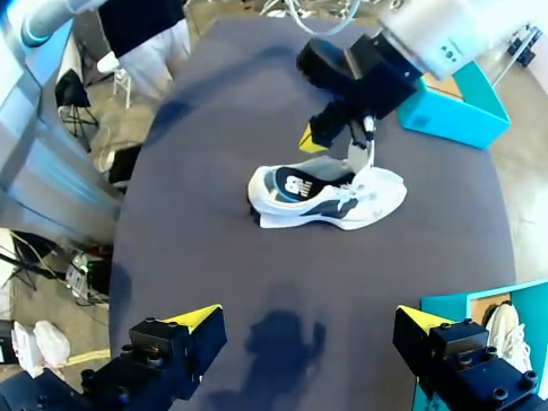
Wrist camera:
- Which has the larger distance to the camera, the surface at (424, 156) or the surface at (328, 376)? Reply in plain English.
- Of the surface at (424, 156) and the surface at (328, 376), the one farther from the camera is the surface at (424, 156).
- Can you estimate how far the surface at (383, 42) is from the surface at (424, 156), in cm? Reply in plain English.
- The surface at (424, 156) and the surface at (383, 42) sit about 40.6 cm from each other.
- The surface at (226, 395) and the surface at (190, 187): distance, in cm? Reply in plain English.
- Measured in 3D, the distance from the surface at (226, 395) to the surface at (190, 187) is 41.4 cm.
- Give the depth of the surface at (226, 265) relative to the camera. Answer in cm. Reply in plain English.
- The surface at (226, 265) lies at roughly 41.6 cm from the camera.
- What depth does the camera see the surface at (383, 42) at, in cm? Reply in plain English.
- The range from the camera to the surface at (383, 42) is 16.9 cm.
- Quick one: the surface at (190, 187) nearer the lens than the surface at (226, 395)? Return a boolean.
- False
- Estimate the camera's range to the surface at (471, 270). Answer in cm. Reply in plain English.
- The depth of the surface at (471, 270) is 37.5 cm.
